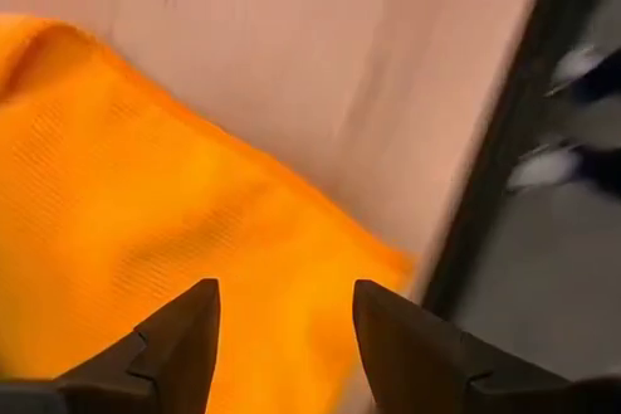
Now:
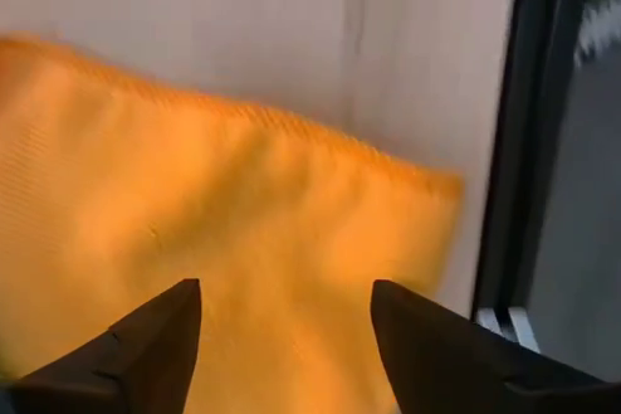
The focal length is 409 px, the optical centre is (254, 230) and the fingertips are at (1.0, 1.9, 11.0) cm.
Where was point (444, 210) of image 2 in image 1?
[391, 282]
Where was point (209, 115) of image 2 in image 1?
[226, 151]
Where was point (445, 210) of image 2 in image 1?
[392, 283]
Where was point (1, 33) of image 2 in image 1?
[63, 19]
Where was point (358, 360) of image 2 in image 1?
[289, 397]
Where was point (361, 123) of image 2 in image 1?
[344, 195]
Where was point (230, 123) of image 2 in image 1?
[242, 164]
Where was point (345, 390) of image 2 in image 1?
out of view
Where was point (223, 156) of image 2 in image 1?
[225, 187]
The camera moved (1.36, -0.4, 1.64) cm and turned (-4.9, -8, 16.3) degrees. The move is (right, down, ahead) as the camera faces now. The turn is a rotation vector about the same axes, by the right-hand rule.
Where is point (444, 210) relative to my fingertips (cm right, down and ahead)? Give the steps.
In image 1: (391, 282)
Lens distortion: small
Without the rotation = (391, 282) rotated by (4.9, 8, -16.3) degrees = (462, 198)
Parallax in x = 462 - 444 = 18 px
Pixels from centre = 462 - 254 = 208 px
Depth = (focal length * move right - pixels from centre * move ahead) / parallax = (409 * 1.36 - 208 * 1.64) / 18 = (556.24 - 341.12) / 18 = 215.12 / 18 = 12.0 cm
Right of the camera = (x - centre x) * depth / focal length = (444 - 254) * 12.0 / 409 = 5.6 cm
Down from the camera = (y - centre y) * depth / focal length = (210 - 230) * 12.0 / 409 = -0.6 cm
From the fingertips = (right, down, depth) - fingertips = (5.6, -0.6, 12.0) - (1.0, 1.9, 11.0) = (4.6, -2.5, 1.0) cm
Would the fingertips close on that exact spot? no
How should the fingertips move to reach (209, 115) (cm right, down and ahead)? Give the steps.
In image 1: (226, 151)
Lens distortion: small
Without the rotation = (226, 151) rotated by (4.9, 8, -16.3) degrees = (256, 118)
Parallax in x = 256 - 209 = 47 px
Pixels from centre = 256 - 254 = 2 px
Depth = (focal length * move right - pixels from centre * move ahead) / parallax = (409 * 1.36 - 2 * 1.64) / 47 = (556.24 - 3.28) / 47 = 552.96 / 47 = 11.8 cm
Right of the camera = (x - centre x) * depth / focal length = (209 - 254) * 11.8 / 409 = -1.3 cm
Down from the camera = (y - centre y) * depth / focal length = (115 - 230) * 11.8 / 409 = -3.3 cm
From the fingertips = (right, down, depth) - fingertips = (-1.3, -3.3, 11.8) - (1.0, 1.9, 11.0) = (-2.3, -5.2, 0.8) cm
Would the fingertips close on that exact spot? no
